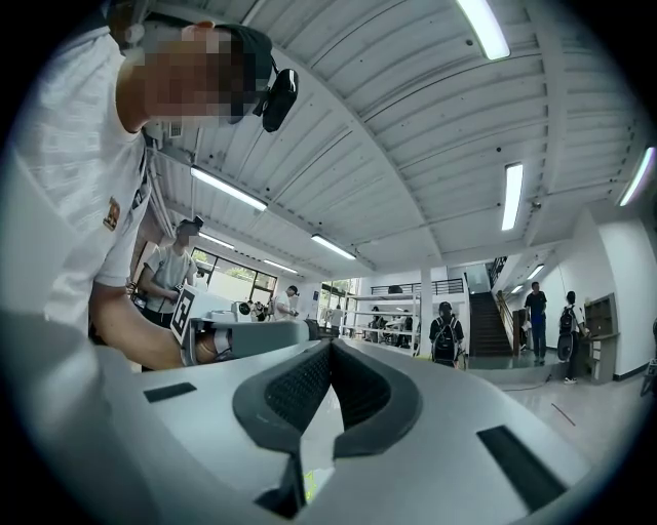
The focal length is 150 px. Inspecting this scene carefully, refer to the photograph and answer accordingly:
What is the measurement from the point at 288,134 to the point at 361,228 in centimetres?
215.5

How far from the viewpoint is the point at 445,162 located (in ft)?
4.801

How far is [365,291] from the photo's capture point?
660.6 cm

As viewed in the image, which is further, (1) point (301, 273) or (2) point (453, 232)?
(1) point (301, 273)

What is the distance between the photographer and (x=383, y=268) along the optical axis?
4.649 meters

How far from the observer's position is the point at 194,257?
464.9 centimetres

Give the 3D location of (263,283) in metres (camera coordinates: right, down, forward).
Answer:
(-2.794, 0.822, 6.109)

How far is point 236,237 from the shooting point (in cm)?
398.8

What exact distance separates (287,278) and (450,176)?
5.894 meters

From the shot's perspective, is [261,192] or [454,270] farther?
[454,270]

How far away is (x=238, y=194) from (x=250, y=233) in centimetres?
210.2

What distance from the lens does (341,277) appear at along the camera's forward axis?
5.365 metres

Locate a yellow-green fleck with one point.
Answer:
[307, 482]

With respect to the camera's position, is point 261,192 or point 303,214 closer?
point 261,192

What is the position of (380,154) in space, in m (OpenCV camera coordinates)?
(0.534, -1.180, 1.425)

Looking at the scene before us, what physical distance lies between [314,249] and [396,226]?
2.311 metres

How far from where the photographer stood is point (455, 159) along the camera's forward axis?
137.3 cm

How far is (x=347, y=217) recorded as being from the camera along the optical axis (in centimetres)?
292.2
